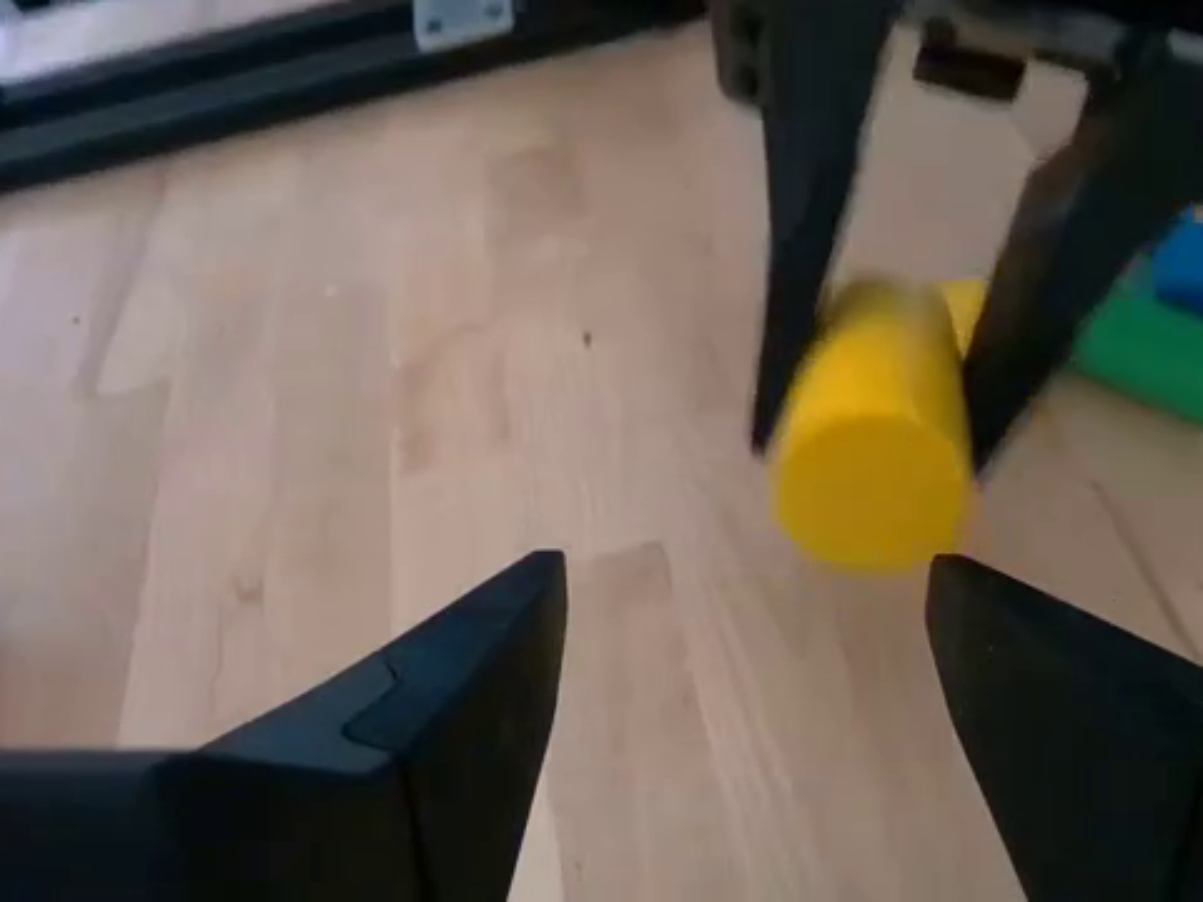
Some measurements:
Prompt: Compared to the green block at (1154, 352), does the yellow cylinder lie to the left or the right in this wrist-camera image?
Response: left

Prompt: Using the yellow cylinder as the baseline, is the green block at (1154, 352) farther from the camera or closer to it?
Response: farther

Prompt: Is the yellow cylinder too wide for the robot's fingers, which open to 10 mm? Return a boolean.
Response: true

